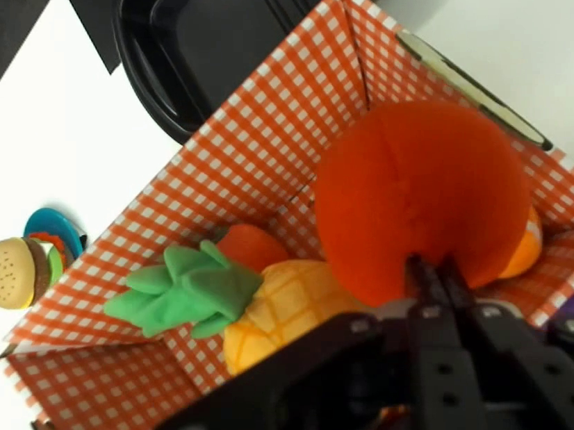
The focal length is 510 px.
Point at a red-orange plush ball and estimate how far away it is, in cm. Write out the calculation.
Location: (423, 190)
Edge pixels: (316, 217), (525, 177)
Apparent span = sqrt((525 - 316)**2 + (217 - 177)**2) = 213 px
Real span ~ 7.2 cm
Distance = focal length * real span / apparent span = 510 * 7.2 / 213 = 17.2 cm
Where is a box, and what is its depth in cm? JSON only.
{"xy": [105, 381], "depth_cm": 29.6}
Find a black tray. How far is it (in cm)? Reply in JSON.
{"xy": [201, 23], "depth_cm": 40.3}
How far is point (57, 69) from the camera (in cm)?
48.6
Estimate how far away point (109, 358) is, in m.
0.31
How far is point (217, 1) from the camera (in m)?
0.39
